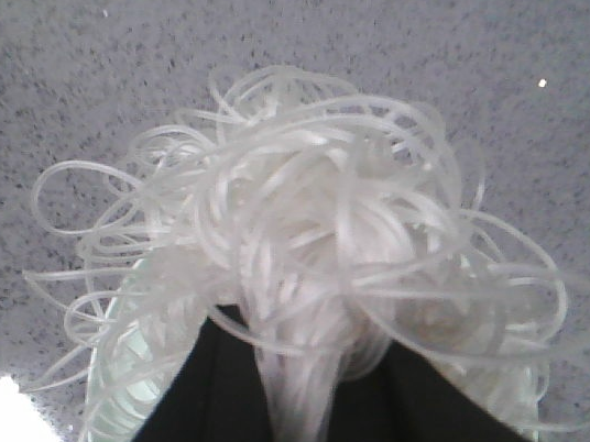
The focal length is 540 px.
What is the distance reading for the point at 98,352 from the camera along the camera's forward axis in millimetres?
202

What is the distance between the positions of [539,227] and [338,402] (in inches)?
9.59

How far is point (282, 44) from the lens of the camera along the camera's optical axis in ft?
1.11

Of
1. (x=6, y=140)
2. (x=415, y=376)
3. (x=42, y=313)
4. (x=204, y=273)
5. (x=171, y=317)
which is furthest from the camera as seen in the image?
(x=6, y=140)

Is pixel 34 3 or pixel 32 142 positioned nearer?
pixel 32 142

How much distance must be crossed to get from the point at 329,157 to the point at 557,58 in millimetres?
300

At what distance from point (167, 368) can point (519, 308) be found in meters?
0.20

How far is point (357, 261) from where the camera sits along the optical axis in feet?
0.37

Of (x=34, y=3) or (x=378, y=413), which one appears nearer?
(x=378, y=413)

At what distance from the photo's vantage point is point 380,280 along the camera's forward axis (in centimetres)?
10.6

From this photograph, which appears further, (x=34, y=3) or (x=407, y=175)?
(x=34, y=3)

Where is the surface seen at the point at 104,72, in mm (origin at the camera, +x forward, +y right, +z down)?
(314, -112, -88)

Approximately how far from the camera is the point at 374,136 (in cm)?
13.6

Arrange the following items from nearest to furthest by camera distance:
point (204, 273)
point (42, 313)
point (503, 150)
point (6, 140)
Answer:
point (204, 273)
point (42, 313)
point (6, 140)
point (503, 150)

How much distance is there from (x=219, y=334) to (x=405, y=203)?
5.2 centimetres

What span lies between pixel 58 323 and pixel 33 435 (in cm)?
4.7

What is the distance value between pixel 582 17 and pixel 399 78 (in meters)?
0.15

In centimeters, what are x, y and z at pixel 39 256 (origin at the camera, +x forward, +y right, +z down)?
(26.0, -12.3, 1.7)

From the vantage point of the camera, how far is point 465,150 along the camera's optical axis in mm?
317

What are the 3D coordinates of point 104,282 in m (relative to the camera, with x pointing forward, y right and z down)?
(0.258, -0.091, 0.029)

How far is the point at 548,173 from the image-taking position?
0.32 metres

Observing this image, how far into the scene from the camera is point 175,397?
0.283ft

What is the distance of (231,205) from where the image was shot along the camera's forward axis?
12.8 cm
